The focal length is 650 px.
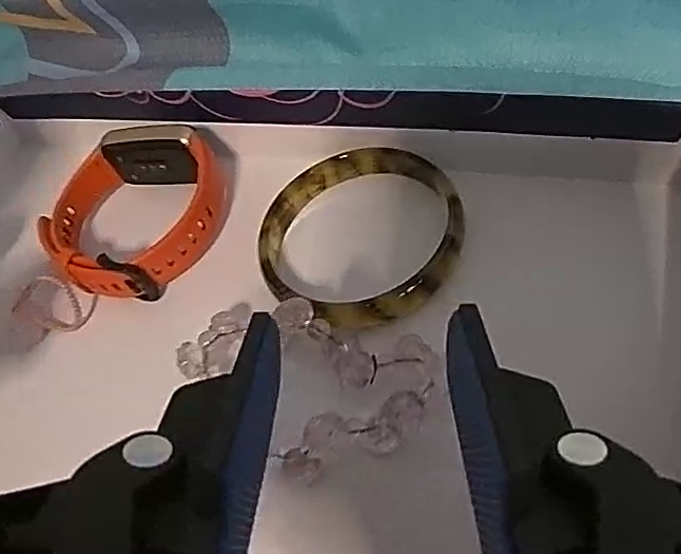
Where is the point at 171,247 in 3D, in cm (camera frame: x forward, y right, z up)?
(19.7, -5.3, 0.8)

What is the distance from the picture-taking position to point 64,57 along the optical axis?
1.164ft

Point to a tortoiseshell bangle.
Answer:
(362, 236)

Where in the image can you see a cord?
(56,305)

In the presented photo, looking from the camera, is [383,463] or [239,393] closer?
[239,393]

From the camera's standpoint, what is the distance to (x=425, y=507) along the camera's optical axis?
0.145m

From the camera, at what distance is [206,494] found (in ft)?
0.264

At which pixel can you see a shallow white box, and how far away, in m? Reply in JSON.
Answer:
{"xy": [621, 285], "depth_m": 0.160}

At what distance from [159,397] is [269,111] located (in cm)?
9.8

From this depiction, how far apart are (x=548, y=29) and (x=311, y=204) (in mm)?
115

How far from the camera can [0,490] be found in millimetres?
180

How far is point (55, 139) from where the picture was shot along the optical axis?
0.878 ft

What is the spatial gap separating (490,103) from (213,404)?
0.119 metres

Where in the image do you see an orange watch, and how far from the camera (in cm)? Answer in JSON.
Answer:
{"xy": [144, 216], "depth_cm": 22.9}

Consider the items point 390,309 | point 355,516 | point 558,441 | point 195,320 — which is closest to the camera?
point 558,441

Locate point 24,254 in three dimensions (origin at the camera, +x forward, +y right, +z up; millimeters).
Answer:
(239, -127, 5)

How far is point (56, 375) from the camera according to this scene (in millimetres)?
200

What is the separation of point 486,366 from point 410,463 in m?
0.060

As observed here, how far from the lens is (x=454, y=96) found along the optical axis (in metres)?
0.176

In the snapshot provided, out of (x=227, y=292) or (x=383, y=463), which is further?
(x=227, y=292)

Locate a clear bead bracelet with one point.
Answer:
(356, 390)

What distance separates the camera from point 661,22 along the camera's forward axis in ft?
0.666
